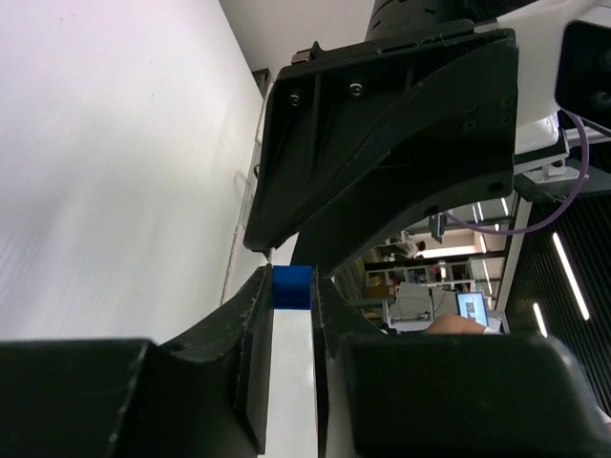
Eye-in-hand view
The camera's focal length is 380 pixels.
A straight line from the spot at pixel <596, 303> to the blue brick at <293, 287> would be 159.9 in long.
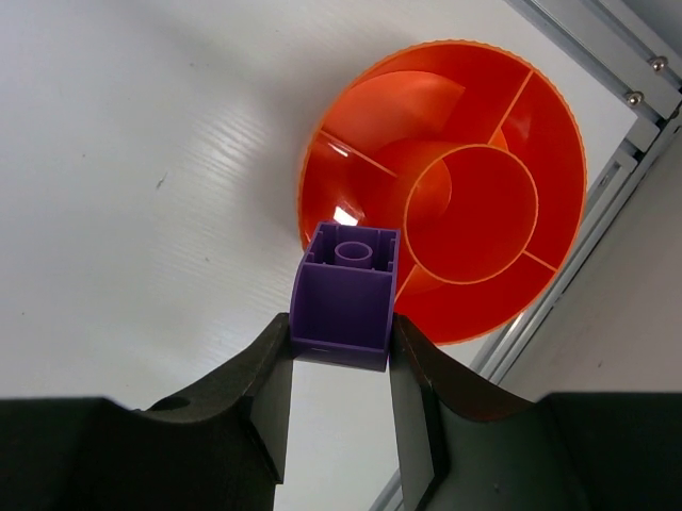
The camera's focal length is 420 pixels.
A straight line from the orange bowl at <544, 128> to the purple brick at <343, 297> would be 6.5 in long.
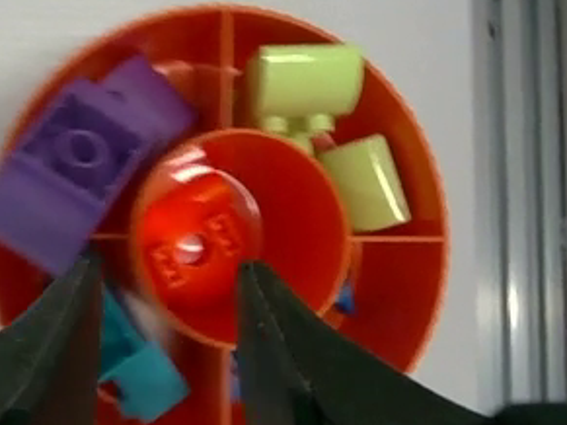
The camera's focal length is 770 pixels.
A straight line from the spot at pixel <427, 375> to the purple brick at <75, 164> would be 8.2 in long.
